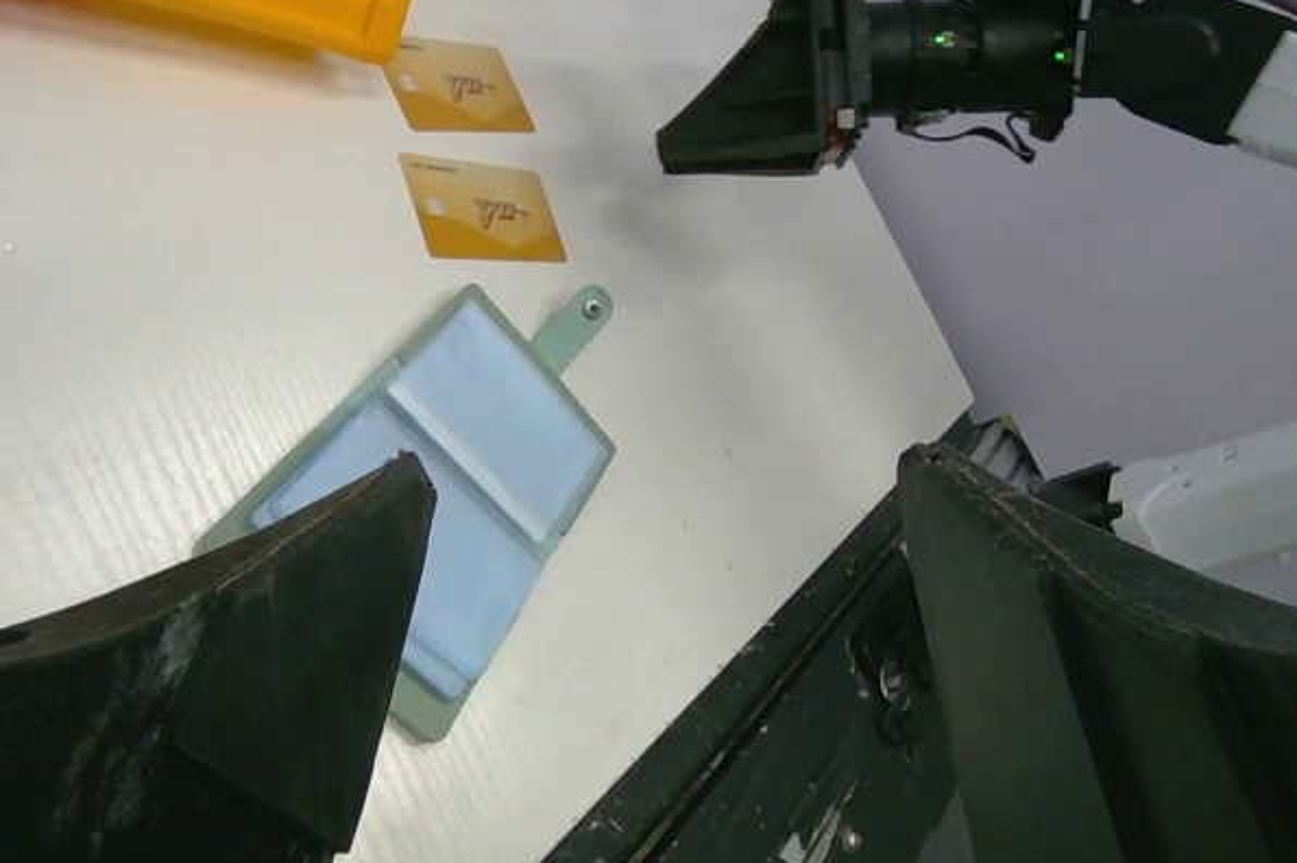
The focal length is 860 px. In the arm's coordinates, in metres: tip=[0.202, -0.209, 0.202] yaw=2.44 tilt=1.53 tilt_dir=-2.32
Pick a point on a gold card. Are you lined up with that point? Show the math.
Gold card: at (482, 212)
Where the gripper would land if lowered vertically: (231, 674)
Offset right in the picture ≈ 0.047 m
Offset up in the picture ≈ 0.228 m
Picture right, in the arm's axes = (cos(yaw), sin(yaw)) = (cos(2.44), sin(2.44)) = (-0.764, 0.645)
Picture up, in the arm's axes = (-sin(yaw), cos(yaw)) = (-0.645, -0.764)
Move = offset right × picture right + offset up × picture up = 0.047 × (-0.764, 0.645) + 0.228 × (-0.645, -0.764) = (-0.183, -0.144) m
Goal = tip + move = (0.202, -0.209) + (-0.183, -0.144) = (0.019, -0.353) m
Distance to move = √((-0.183)² + (-0.144)²) = 0.233 m
Lined up (within 0.02 m)? 0.233 ≥ 0.02, so no
